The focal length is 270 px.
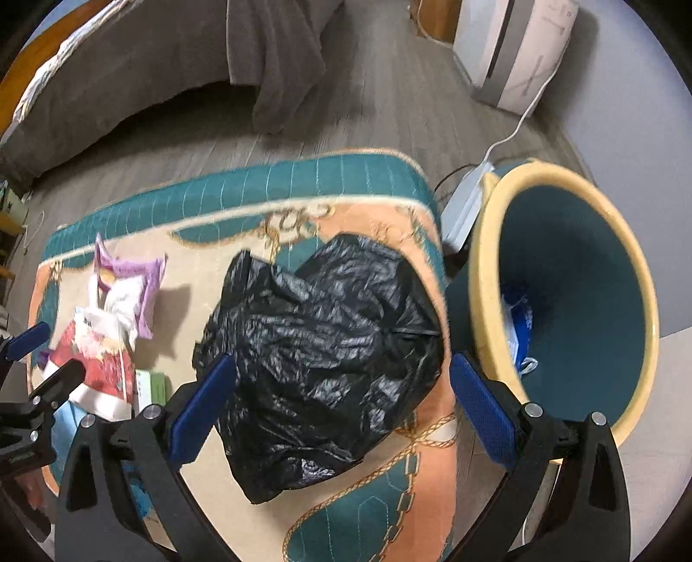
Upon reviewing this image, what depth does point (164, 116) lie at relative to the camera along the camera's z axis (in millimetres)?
635

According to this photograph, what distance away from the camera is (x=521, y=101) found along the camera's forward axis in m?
0.550

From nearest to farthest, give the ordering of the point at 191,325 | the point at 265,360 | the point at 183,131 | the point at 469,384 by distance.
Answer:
the point at 469,384 → the point at 265,360 → the point at 191,325 → the point at 183,131

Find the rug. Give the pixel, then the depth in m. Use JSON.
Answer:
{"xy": [355, 182], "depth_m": 0.192}

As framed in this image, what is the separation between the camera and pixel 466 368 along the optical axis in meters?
0.093

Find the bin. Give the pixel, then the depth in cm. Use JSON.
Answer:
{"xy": [485, 277], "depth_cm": 14.0}

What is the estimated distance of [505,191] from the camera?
0.528ft

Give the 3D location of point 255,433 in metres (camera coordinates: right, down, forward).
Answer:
(-0.042, 0.072, 0.108)

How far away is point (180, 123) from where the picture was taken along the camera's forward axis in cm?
60.6

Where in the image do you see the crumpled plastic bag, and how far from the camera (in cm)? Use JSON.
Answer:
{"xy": [329, 359], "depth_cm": 12.0}

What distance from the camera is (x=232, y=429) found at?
107mm

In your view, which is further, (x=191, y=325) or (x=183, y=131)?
(x=183, y=131)

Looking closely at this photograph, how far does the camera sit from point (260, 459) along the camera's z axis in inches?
4.01

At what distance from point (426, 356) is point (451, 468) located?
9.4 centimetres

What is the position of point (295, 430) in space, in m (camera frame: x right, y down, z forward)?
(-0.022, 0.069, 0.109)

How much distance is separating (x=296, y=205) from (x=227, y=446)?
161mm

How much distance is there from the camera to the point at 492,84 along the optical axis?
537 mm

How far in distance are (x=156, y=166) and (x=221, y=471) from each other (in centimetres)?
74.2

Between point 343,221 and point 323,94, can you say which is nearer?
point 343,221

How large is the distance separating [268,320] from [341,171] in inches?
5.05
